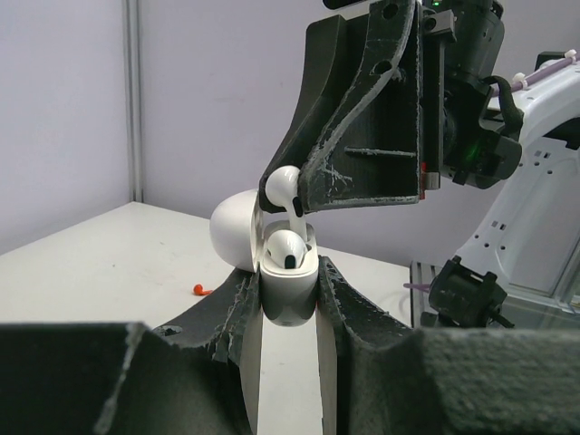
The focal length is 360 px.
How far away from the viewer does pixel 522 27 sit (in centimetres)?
61.7

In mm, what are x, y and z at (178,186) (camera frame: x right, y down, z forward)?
(-290, -90, 917)

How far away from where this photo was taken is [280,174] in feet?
0.440

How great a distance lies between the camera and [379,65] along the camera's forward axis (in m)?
0.163

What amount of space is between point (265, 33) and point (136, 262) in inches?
20.92

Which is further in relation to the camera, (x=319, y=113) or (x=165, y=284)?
(x=165, y=284)

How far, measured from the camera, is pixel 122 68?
0.818 meters

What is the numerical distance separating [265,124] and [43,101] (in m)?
0.429

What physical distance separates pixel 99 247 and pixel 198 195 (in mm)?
289

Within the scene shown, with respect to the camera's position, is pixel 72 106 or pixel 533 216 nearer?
pixel 533 216

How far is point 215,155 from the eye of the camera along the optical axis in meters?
0.860

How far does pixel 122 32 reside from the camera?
796 millimetres

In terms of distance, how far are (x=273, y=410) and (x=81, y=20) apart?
78.0 centimetres

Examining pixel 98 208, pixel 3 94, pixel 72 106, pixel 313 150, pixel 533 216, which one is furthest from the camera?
pixel 98 208

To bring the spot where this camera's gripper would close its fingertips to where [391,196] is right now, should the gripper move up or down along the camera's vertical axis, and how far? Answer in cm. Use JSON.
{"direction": "up", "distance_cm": 3.0}

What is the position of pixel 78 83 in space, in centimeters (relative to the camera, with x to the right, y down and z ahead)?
(-43.1, -27.9, 71.5)

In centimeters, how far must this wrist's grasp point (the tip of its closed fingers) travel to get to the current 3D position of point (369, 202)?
4.7

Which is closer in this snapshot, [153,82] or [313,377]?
[313,377]

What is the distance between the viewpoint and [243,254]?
0.118 m

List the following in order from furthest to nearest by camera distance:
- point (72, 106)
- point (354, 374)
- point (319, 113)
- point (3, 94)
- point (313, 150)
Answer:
point (72, 106)
point (3, 94)
point (319, 113)
point (313, 150)
point (354, 374)

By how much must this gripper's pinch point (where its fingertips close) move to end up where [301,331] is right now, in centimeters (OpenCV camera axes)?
(1.6, 14.6, 38.0)

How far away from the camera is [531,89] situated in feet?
1.157

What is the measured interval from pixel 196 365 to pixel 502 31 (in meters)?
0.312

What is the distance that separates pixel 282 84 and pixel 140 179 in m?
0.456

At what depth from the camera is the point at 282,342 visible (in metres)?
0.504

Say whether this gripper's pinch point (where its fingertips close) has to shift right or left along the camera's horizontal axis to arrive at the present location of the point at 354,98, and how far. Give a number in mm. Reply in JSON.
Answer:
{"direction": "right", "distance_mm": 28}

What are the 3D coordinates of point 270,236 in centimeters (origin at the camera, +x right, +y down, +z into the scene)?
(-0.7, 0.5, 12.6)
